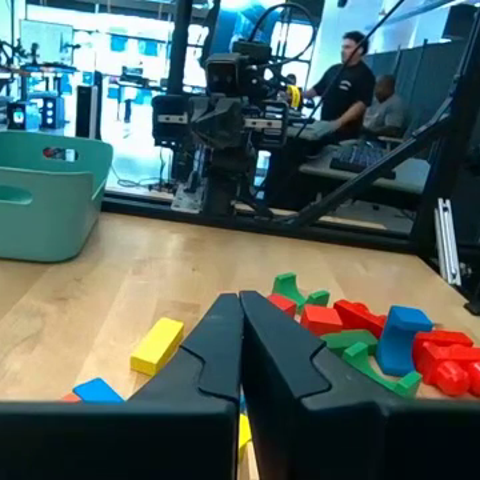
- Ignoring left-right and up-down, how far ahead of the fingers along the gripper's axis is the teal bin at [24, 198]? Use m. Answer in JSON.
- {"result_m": 0.392}
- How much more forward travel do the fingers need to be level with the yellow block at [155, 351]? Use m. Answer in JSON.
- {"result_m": 0.224}
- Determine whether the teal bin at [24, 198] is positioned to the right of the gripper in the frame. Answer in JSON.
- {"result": false}
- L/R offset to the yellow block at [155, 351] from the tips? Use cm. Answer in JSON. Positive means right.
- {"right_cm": -4.6}
